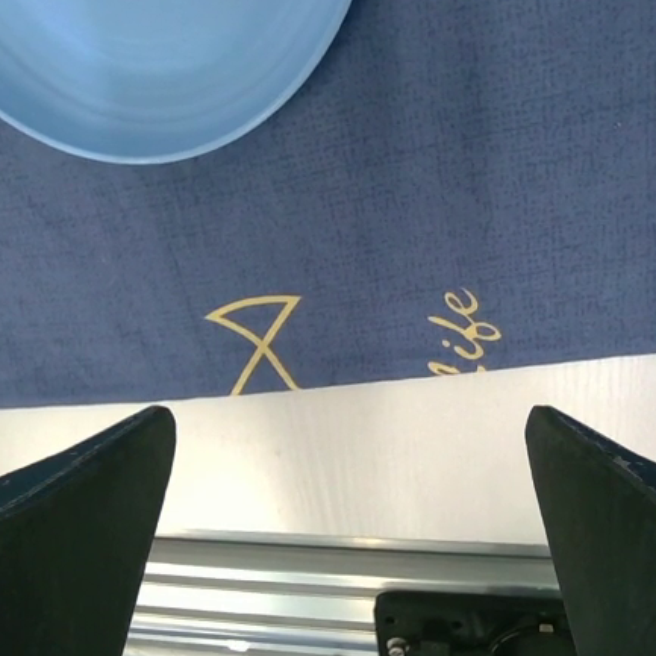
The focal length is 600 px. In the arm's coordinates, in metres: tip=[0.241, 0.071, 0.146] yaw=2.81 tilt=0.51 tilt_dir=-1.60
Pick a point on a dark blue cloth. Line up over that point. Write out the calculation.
Dark blue cloth: at (534, 162)
Going straight down, the gripper lands at: (400, 268)
Error right in the picture ≈ 0.054 m
Error up in the picture ≈ 0.048 m
Picture right, in the arm's axes = (cos(yaw), sin(yaw)) = (cos(2.81), sin(2.81)) = (-0.946, 0.326)
Picture up, in the arm's axes = (-sin(yaw), cos(yaw)) = (-0.326, -0.946)
Move = error right × picture right + error up × picture up = 0.054 × (-0.946, 0.326) + 0.048 × (-0.326, -0.946) = (-0.067, -0.028) m
Target = tip + move = (0.241, 0.071) + (-0.067, -0.028) = (0.174, 0.043) m
Distance to move = √((-0.067)² + (-0.028)²) = 0.073 m
Already lined up (within 0.02 m)? 0.073 ≥ 0.02, so no
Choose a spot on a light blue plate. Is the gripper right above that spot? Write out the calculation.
Light blue plate: at (115, 62)
Going straight down, the gripper lands at: (400, 268)
Error right in the picture ≈ -0.122 m
Error up in the picture ≈ 0.086 m
Picture right, in the arm's axes = (cos(yaw), sin(yaw)) = (cos(2.81), sin(2.81)) = (-0.946, 0.326)
Picture up, in the arm's axes = (-sin(yaw), cos(yaw)) = (-0.326, -0.946)
Move = error right × picture right + error up × picture up = -0.122 × (-0.946, 0.326) + 0.086 × (-0.326, -0.946) = (0.087, -0.121) m
Target = tip + move = (0.241, 0.071) + (0.087, -0.121) = (0.328, -0.050) m
Distance to move = √(0.087² + (-0.121)²) = 0.149 m
Lined up (within 0.02 m)? 0.149 ≥ 0.02, so no
